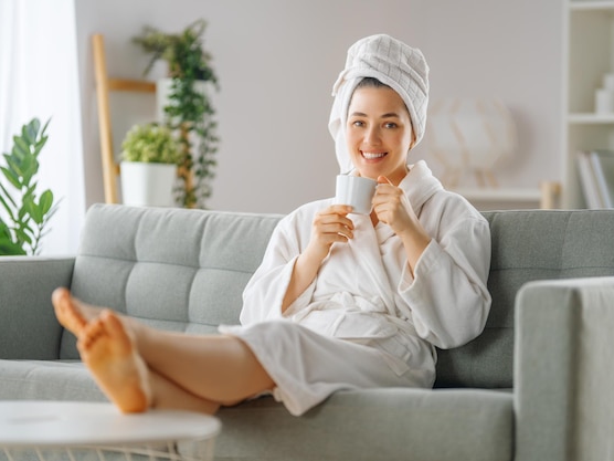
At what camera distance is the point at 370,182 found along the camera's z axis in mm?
2300

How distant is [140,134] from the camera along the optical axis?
13.5ft

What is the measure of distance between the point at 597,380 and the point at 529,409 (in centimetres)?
15

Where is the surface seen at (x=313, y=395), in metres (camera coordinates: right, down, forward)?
(0.01, 0.29, 2.02)

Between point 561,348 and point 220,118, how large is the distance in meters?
3.09

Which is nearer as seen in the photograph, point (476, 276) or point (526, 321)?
point (526, 321)

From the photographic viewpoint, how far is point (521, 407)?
6.24ft

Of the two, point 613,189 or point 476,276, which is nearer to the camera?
point 476,276

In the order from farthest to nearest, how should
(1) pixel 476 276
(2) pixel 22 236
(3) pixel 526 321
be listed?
(2) pixel 22 236, (1) pixel 476 276, (3) pixel 526 321

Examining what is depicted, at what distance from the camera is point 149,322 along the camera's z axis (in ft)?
9.48

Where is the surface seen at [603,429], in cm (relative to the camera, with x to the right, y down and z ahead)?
(52, 35, 198)

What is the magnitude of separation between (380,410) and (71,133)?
2429 millimetres

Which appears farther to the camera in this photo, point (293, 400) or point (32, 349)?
point (32, 349)

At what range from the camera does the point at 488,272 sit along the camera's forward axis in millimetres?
2453

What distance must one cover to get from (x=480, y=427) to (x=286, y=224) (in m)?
0.84

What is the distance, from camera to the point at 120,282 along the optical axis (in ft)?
9.73

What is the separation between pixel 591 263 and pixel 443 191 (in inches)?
14.0

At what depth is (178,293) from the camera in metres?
2.85

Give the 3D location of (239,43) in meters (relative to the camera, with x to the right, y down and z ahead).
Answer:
(-0.29, -0.80, 4.85)

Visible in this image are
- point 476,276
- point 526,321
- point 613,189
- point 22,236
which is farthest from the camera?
point 613,189

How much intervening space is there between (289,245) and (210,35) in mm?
2354

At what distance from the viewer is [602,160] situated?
14.5 feet

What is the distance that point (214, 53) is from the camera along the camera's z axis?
4.76 m
